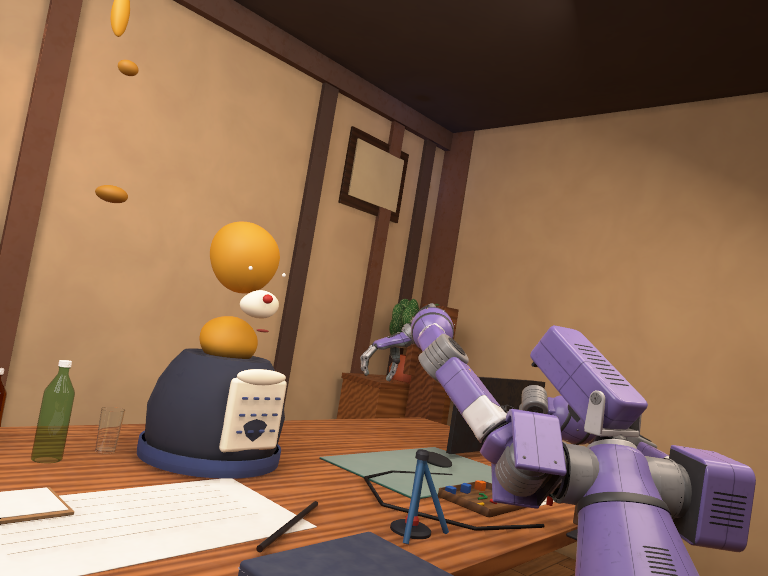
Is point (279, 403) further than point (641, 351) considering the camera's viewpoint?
No

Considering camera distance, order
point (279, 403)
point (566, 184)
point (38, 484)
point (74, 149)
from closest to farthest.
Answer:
point (38, 484) → point (279, 403) → point (74, 149) → point (566, 184)

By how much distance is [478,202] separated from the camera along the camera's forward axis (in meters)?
4.48

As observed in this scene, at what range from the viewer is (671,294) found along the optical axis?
3422mm

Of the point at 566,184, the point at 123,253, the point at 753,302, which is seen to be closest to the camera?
the point at 123,253

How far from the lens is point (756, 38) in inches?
108.43

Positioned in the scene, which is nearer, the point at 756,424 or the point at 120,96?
the point at 120,96

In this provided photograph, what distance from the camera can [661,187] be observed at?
3.56 m

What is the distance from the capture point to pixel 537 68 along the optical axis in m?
3.41

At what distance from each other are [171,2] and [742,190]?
3329 millimetres

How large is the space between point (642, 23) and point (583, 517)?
8.469ft

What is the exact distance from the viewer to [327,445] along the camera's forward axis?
7.571 feet

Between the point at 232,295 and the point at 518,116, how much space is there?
243.2 centimetres

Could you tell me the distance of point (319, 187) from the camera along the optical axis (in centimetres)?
378.2

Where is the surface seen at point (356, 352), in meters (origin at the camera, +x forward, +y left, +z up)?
(4.163, 0.202, -0.474)

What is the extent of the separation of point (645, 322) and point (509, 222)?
1.24 metres

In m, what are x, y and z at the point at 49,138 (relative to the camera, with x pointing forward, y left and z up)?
(2.605, 1.537, 0.687)

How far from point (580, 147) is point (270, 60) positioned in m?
2.17

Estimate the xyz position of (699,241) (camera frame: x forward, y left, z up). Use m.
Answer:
(3.363, -1.871, 0.276)

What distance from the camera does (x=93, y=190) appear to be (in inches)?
109.93

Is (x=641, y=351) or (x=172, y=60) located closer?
(x=172, y=60)

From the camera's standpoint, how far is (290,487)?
5.568 ft

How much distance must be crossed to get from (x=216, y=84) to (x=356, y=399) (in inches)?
85.68
